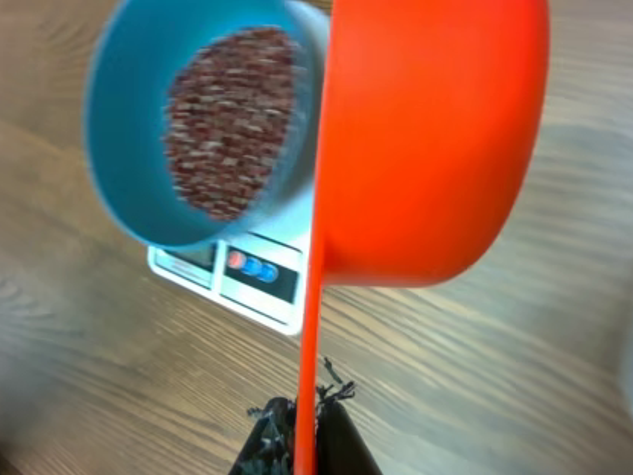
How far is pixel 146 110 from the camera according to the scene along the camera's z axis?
1.140 feet

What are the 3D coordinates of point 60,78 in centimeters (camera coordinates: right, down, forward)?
(-26.0, -16.1, 50.0)

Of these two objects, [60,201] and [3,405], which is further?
[3,405]

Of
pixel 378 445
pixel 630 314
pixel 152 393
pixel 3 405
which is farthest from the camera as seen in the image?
pixel 3 405

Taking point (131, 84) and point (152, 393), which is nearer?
point (131, 84)

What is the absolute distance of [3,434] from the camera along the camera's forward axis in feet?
1.762

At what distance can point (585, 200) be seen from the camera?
10.59 inches

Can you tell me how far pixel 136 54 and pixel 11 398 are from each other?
41.8 cm

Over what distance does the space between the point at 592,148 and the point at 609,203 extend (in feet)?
0.103

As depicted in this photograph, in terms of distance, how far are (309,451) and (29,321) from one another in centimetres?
54.1

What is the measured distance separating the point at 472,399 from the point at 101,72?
311mm

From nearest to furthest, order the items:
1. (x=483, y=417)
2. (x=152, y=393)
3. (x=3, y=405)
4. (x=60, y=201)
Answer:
1. (x=483, y=417)
2. (x=152, y=393)
3. (x=60, y=201)
4. (x=3, y=405)

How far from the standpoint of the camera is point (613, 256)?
0.262 m

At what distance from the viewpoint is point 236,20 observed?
31.8 centimetres

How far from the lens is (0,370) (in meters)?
0.541

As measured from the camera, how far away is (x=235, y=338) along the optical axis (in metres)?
0.383

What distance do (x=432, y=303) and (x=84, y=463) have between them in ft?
1.245

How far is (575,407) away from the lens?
26.8 cm

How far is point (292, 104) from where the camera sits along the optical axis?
297 millimetres

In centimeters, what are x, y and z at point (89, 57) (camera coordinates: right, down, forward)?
(-22.0, -17.4, 47.8)

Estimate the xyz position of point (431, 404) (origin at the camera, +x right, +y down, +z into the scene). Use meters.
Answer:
(0.072, 0.105, 0.308)

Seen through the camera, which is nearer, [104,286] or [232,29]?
[232,29]

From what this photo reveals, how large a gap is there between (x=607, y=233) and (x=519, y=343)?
77 millimetres
